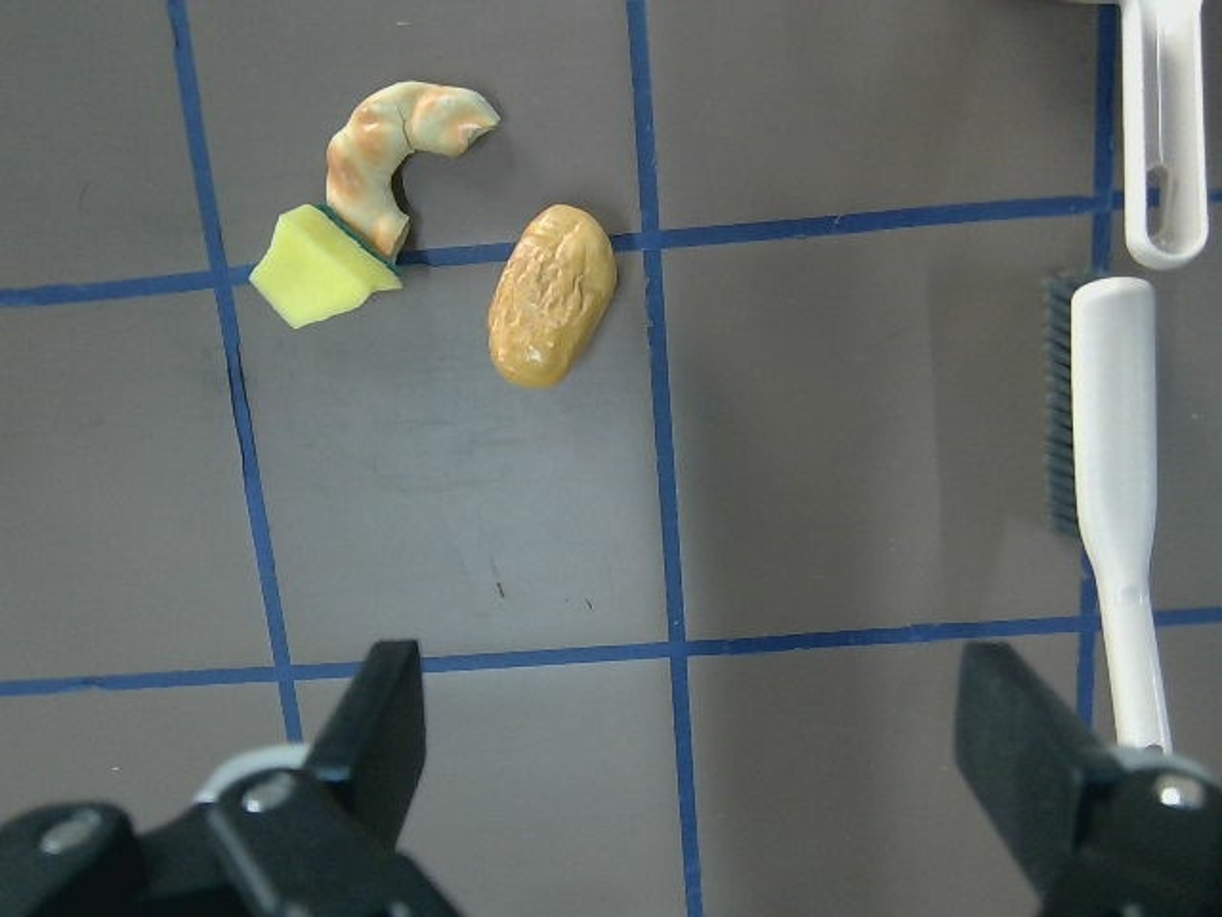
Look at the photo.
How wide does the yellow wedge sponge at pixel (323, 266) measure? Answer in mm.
53 mm
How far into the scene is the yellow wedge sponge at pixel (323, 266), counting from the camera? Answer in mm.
437 mm
